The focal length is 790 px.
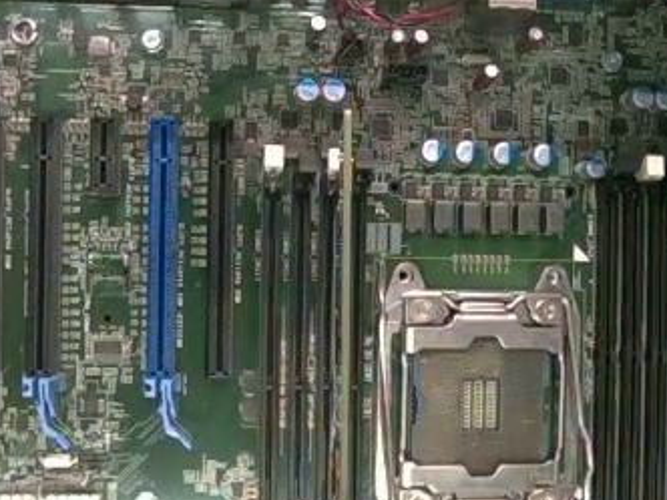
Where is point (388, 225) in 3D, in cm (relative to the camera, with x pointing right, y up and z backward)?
(2.0, 0.9, -29.2)

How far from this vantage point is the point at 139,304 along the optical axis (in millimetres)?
280

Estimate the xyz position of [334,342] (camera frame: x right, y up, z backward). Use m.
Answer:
(0.000, -0.034, -0.286)

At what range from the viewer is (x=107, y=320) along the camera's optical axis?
0.913ft

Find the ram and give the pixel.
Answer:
(350,290)

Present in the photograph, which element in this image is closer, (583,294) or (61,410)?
(61,410)

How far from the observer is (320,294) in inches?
11.26

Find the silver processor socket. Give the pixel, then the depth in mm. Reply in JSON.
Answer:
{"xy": [475, 394], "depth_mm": 290}

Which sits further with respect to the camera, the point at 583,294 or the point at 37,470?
the point at 583,294

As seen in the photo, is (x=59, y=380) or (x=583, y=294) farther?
(x=583, y=294)

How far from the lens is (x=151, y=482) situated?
0.912ft

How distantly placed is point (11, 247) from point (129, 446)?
0.269ft

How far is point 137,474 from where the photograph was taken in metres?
0.277

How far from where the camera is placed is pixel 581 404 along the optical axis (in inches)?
11.63

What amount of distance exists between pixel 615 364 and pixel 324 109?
0.144 metres

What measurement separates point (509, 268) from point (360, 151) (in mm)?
73

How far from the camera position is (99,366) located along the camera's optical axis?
0.278m

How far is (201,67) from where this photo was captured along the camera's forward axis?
0.940 feet

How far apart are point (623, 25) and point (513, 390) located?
0.145 meters
